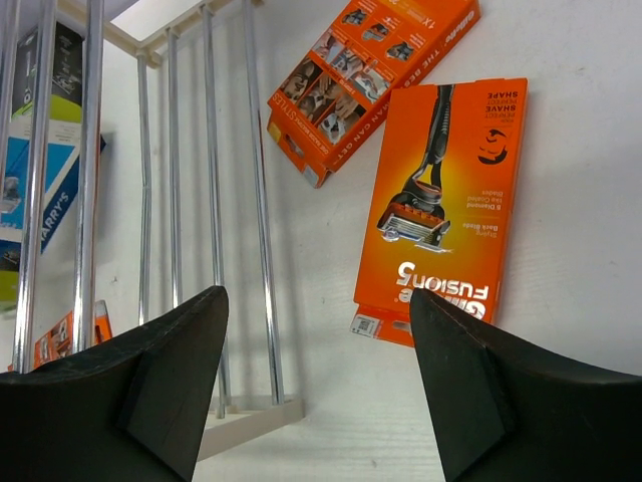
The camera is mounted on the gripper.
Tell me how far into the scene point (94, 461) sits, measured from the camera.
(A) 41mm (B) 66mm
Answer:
B
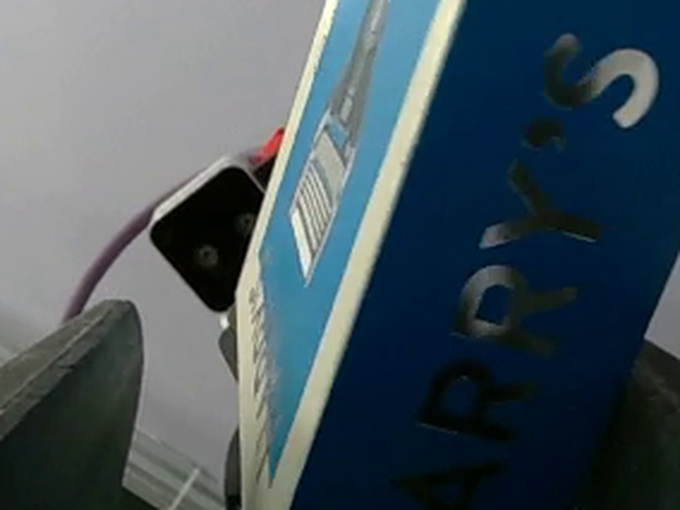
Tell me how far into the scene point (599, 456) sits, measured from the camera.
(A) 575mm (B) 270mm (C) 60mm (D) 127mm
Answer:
D
